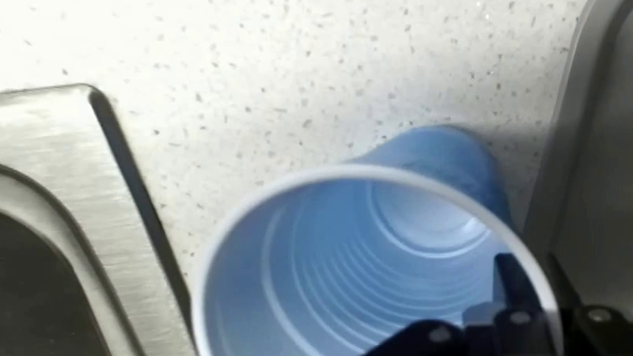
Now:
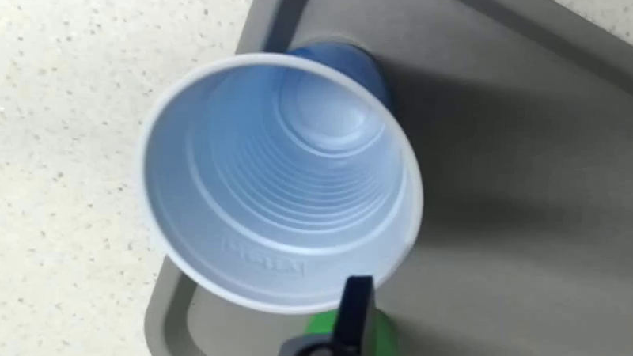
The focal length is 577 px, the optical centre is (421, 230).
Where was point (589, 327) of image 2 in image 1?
out of view
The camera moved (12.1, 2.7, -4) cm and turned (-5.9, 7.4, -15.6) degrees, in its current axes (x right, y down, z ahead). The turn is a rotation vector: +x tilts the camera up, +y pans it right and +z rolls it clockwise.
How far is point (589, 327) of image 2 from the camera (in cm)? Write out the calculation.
Same point in image 1: out of view, so can't triangulate
Depth ≈ 37.0 cm
